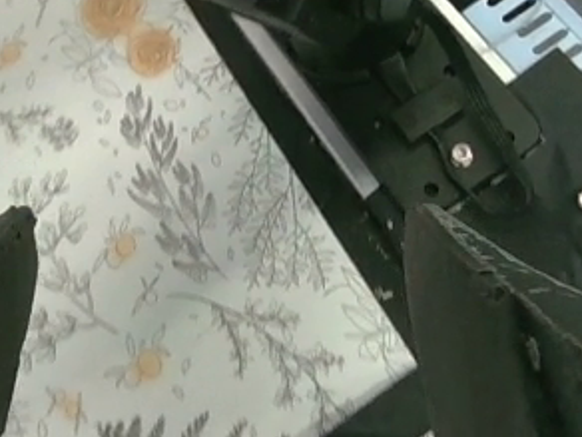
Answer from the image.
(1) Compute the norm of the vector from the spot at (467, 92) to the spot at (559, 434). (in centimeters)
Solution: approximately 27.5 cm
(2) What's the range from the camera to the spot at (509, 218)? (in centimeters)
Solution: approximately 34.2 cm
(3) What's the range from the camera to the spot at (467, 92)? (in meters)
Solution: approximately 0.346 m
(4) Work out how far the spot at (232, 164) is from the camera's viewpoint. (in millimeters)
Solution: approximately 383 mm
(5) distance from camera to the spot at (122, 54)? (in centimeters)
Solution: approximately 41.2 cm
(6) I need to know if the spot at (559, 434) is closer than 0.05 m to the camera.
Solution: nope
